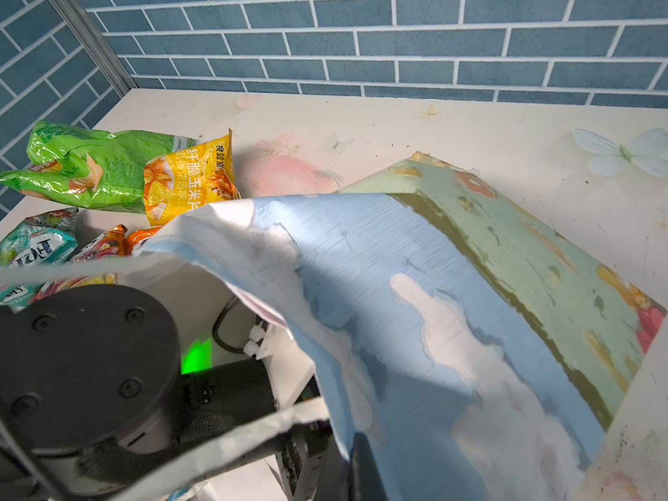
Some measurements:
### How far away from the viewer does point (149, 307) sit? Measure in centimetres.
11.8

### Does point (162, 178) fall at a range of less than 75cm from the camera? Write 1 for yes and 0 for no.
1

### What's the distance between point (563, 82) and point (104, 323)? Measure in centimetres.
56.8

